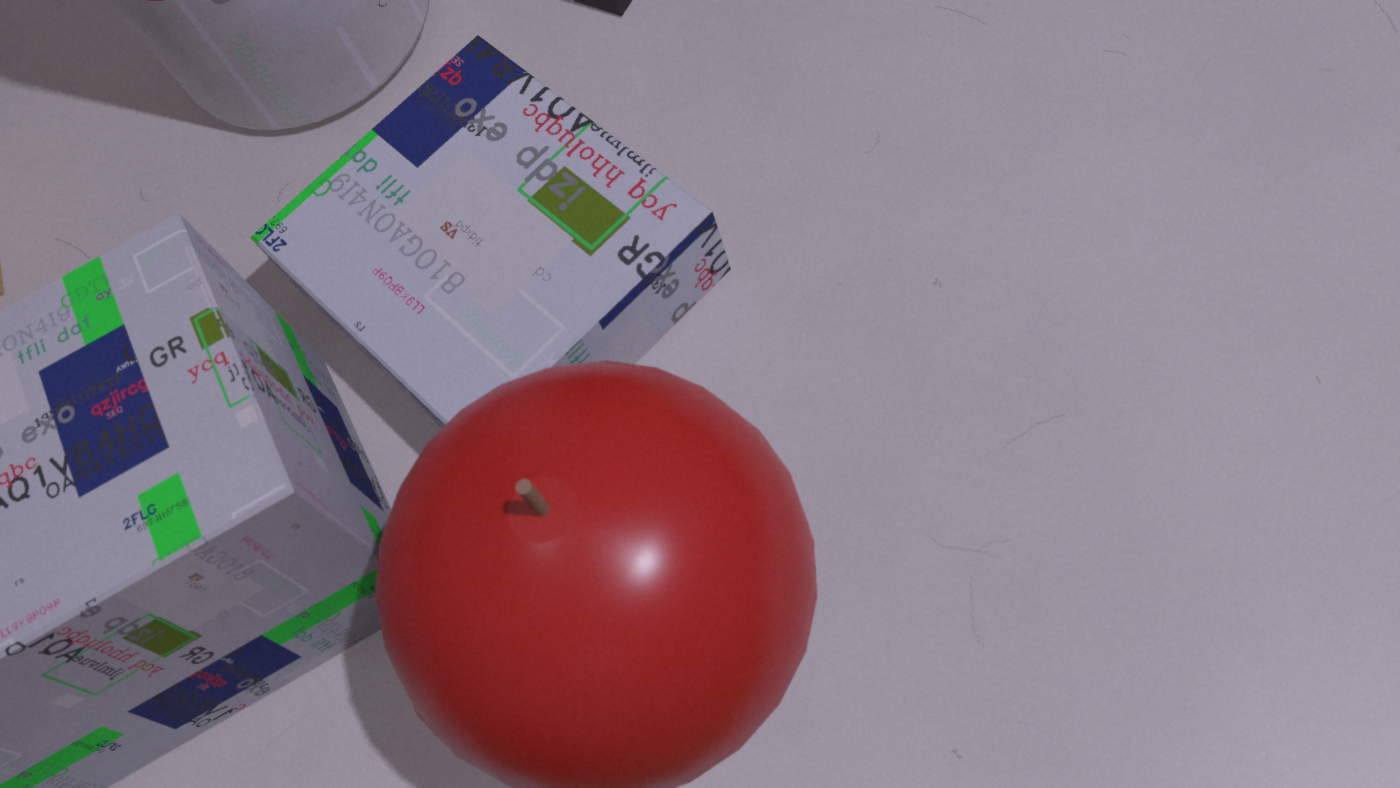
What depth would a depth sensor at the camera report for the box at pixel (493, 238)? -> 295 mm
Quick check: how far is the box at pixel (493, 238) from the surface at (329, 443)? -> 58 mm
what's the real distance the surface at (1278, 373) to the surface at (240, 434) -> 208 mm
